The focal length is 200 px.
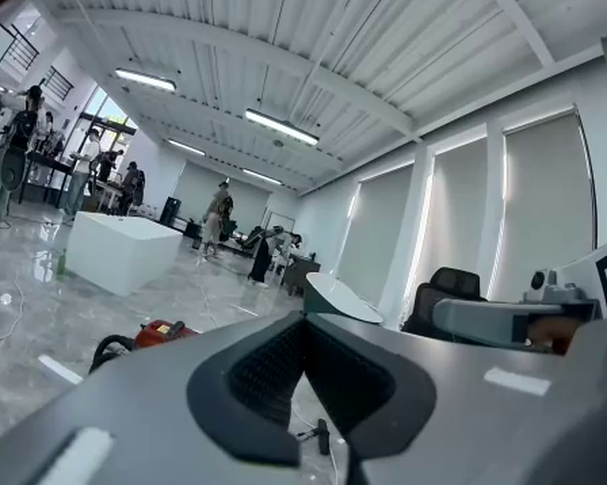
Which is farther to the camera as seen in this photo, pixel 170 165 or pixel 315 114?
pixel 170 165

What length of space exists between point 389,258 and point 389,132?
1868 mm

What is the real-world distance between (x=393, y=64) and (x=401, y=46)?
233 millimetres

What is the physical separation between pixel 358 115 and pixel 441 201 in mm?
1633

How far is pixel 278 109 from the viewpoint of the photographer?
9.352ft

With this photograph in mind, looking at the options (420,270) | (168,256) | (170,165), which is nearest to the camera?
(420,270)

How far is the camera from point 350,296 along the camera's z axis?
8.799 ft

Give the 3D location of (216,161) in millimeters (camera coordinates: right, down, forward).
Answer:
(-2167, -1951, 4513)

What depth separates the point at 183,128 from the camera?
160.93 inches

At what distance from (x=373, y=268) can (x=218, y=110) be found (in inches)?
156.33

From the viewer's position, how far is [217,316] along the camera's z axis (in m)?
2.068

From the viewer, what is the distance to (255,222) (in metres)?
4.733

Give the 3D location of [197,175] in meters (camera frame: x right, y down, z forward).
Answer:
(-2.651, -1.614, 4.511)

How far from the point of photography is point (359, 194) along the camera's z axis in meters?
3.815

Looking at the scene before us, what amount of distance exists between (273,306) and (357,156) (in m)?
3.036

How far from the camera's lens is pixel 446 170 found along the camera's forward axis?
80.23 inches

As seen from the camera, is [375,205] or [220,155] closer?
[375,205]

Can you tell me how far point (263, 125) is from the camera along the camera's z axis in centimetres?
349.8

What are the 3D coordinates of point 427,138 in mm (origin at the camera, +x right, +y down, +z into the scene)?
(1642, -1312, 2208)

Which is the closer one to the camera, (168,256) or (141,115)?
(168,256)

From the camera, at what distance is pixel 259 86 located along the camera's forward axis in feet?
7.775

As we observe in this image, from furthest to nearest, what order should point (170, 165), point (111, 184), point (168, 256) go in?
point (170, 165) → point (111, 184) → point (168, 256)

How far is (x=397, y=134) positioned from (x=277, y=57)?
1959 millimetres
